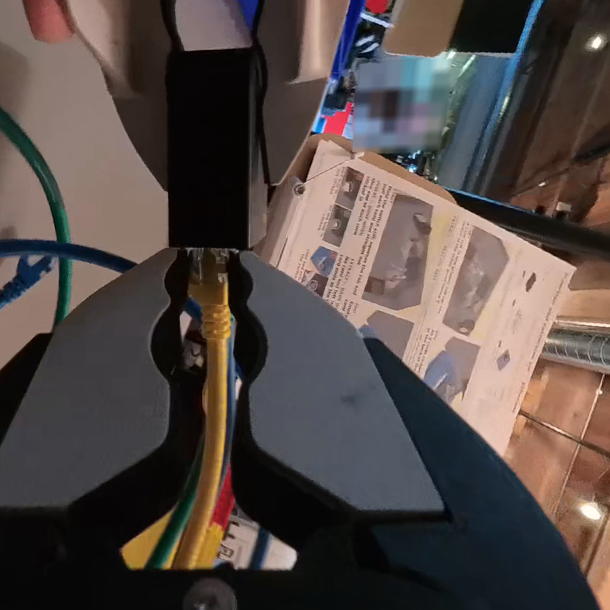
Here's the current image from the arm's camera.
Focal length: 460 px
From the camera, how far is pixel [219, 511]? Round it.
Around 79cm.
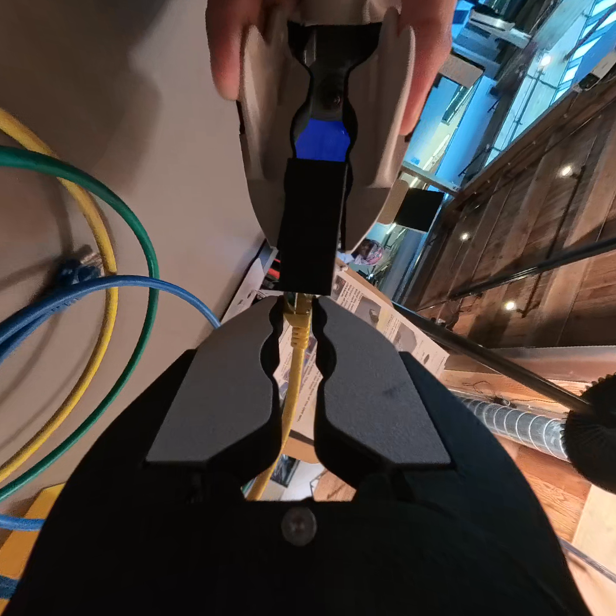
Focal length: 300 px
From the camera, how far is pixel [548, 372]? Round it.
Around 235cm.
